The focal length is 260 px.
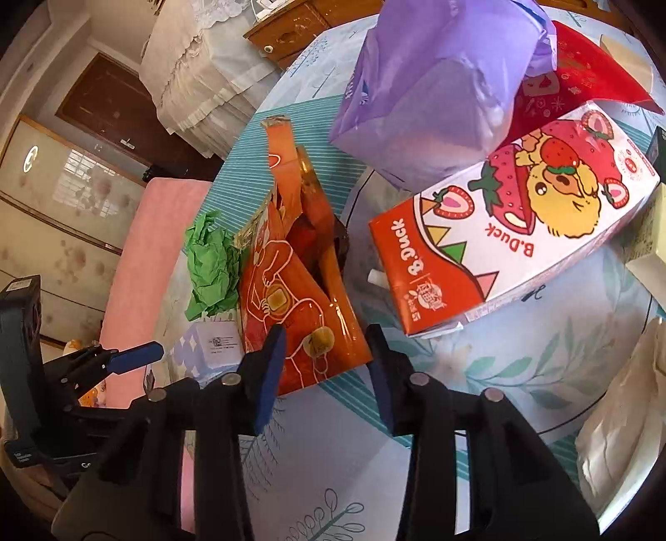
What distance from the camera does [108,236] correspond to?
2044 millimetres

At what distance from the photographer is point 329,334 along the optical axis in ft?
0.338

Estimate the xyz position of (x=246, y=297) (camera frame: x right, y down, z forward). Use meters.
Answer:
(-0.048, 0.022, 0.151)

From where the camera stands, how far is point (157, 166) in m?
2.540

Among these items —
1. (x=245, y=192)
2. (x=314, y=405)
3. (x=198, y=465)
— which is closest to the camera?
(x=198, y=465)

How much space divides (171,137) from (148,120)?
1.434 ft

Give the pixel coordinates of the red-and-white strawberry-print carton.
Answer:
[516,221]

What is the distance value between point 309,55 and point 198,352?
1.318ft

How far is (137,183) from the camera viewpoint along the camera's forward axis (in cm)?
216.2

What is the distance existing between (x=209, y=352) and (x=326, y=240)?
0.104 m

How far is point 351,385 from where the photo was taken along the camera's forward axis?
4.38 inches

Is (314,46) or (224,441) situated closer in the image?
(224,441)

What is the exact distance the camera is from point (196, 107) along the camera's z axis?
1148mm

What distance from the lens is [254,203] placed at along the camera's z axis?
0.693 ft

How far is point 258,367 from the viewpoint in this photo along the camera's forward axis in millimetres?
83

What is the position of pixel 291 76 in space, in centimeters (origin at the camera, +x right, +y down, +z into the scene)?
(-4.6, -25.7, 28.8)

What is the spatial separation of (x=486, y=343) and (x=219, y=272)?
6.16 inches

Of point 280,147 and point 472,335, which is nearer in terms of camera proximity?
point 472,335

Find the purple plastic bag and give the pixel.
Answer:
[437, 83]
